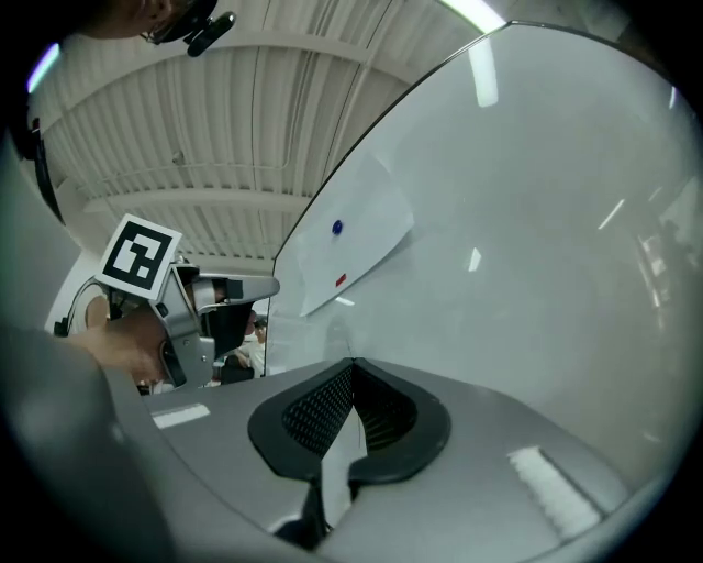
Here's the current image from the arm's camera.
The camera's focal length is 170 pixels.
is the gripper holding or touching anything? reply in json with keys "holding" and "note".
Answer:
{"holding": "unclear", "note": "a thin white shape shows between the black fingertips, but it's hard to tell if it's something gripped or just the gap between them"}
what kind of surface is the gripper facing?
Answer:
a shiny whiteboard-like panel indoors
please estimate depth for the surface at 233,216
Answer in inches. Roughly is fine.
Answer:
Approx. 74 inches
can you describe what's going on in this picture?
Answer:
it's a fisheye view from a gripper facing a big glossy white board, with a sheet of white paper stuck on it near a blue dot and a small red piece. on the left, someone's hand is on another gripper-like device with a black and white square marker on it. a ribbed white ceiling with bright lights is overhead, and part of a person's face shows at the top left.
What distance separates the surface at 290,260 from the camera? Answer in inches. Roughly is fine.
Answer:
Approx. 22 inches
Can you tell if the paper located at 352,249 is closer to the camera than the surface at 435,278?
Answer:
No
